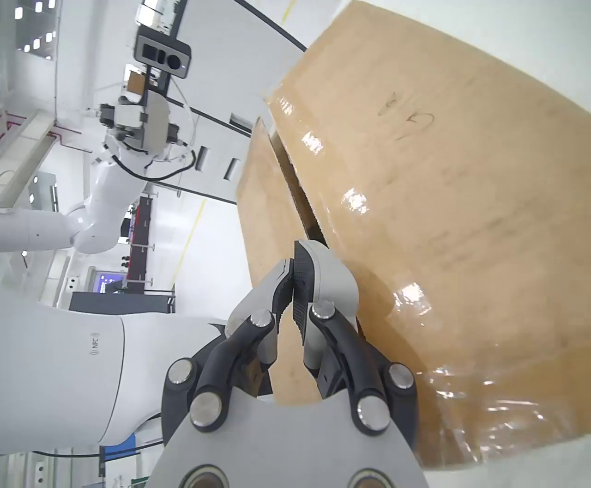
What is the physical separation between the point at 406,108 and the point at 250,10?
2.712ft

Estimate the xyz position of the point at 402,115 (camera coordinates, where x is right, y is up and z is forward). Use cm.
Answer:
(6.7, 8.0, 13.2)

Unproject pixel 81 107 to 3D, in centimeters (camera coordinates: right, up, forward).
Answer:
(-430.1, 284.1, 414.5)

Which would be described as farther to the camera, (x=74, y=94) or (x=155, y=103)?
(x=74, y=94)

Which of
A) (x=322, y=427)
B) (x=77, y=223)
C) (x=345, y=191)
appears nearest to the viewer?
(x=322, y=427)

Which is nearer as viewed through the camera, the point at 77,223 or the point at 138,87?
the point at 77,223

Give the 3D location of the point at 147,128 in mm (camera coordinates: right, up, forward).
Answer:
(-186, 150, 273)

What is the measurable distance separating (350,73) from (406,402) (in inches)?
8.47

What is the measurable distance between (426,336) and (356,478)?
0.071 meters

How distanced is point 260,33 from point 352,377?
3.111ft

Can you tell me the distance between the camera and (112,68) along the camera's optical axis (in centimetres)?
384.7

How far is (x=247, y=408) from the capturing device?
6.0 centimetres

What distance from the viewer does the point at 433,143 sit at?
0.115 metres

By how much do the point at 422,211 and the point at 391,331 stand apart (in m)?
0.062

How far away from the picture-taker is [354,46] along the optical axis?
17.5cm

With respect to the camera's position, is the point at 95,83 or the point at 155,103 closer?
the point at 155,103

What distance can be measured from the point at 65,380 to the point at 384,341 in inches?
16.10

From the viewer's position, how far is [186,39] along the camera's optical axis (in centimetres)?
61.8

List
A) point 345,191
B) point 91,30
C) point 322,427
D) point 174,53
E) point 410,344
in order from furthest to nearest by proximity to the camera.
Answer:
point 91,30, point 174,53, point 345,191, point 410,344, point 322,427

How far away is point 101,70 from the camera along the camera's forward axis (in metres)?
3.815

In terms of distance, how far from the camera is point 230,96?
76.6cm

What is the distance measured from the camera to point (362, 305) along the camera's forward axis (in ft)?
0.381

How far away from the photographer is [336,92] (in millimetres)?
181
